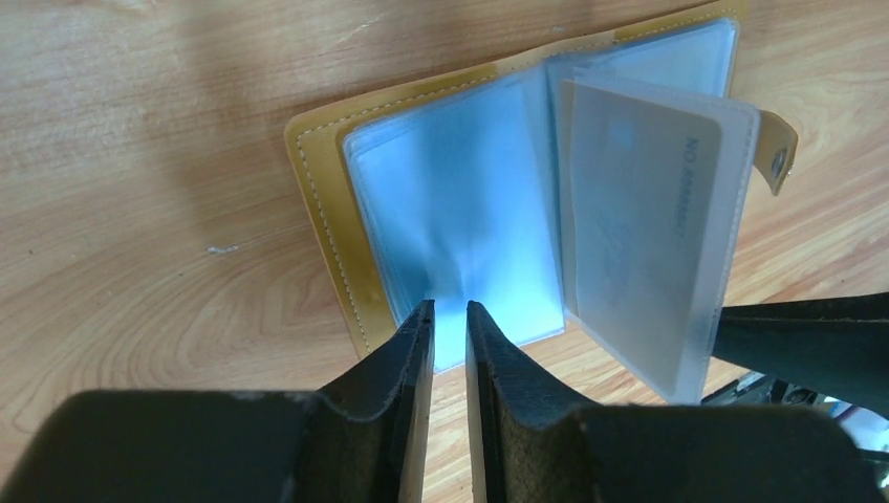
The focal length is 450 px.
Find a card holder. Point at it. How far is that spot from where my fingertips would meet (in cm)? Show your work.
Where the fingertips would meet: pixel (448, 309), depth ≈ 14.9 cm
Card holder: pixel (504, 193), depth ≈ 14.3 cm
Forward = object depth - fingertip depth = 14.3 - 14.9 = -0.6 cm
Right of the fingertips ≈ 1.8 cm
Down from the fingertips ≈ -3.7 cm
Distance = √(forward² + right² + down²) = √((-0.6)² + 1.8² + (-3.7)²) = 4.2 cm
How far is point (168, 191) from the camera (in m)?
0.106
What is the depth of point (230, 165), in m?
0.109
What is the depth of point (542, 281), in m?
0.167
